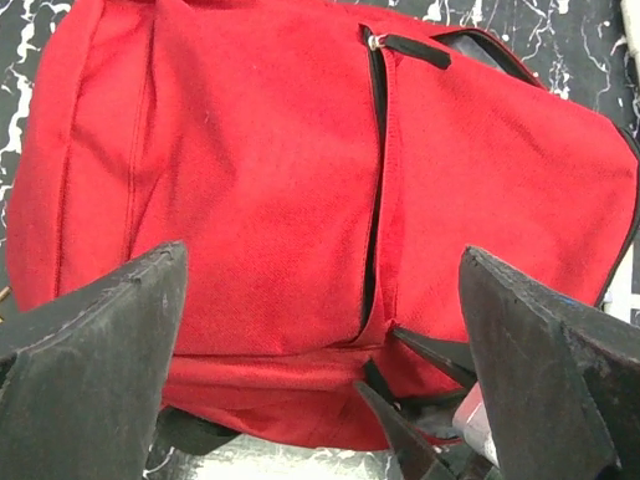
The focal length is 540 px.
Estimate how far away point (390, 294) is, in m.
0.347
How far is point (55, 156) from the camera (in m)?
0.346
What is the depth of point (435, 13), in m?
0.536
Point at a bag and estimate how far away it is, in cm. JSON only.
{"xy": [246, 138], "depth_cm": 32.2}
